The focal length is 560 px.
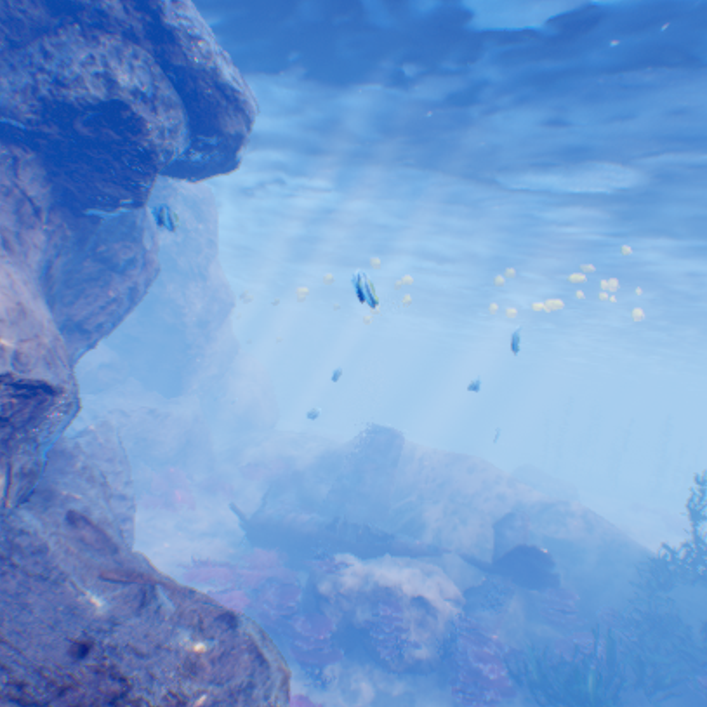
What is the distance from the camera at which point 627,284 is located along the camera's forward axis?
87.3ft

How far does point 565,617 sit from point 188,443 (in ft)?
56.7

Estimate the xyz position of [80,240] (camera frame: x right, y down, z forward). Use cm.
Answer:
(-465, -190, 1021)

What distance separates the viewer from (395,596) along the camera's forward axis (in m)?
14.2

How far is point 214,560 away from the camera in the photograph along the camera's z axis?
56.1ft

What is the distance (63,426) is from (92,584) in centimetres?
252

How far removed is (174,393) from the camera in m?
27.3

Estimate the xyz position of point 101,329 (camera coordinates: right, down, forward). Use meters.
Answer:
(-5.17, -0.45, 12.09)

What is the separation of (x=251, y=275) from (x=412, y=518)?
3198 cm

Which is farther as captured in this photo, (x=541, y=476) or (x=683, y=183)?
(x=541, y=476)

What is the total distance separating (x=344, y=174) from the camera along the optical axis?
20.0 m

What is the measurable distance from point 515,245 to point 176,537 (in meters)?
17.9

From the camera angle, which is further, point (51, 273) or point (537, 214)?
point (537, 214)

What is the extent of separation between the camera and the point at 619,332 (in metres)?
40.2

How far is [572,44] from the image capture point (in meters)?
10.8

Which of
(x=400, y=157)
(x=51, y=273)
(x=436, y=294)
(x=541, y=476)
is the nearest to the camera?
(x=51, y=273)

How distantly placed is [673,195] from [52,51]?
15.7m

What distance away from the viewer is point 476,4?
34.1 feet

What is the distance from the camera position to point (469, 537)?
55.2 ft

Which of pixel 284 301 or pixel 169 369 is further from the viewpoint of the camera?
pixel 284 301

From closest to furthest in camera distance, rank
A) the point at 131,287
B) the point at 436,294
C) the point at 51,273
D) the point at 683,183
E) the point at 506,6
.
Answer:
the point at 51,273
the point at 506,6
the point at 131,287
the point at 683,183
the point at 436,294

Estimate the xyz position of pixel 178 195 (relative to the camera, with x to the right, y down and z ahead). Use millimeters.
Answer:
(-5396, -4864, 18359)

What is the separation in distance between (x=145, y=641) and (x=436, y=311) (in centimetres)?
4272
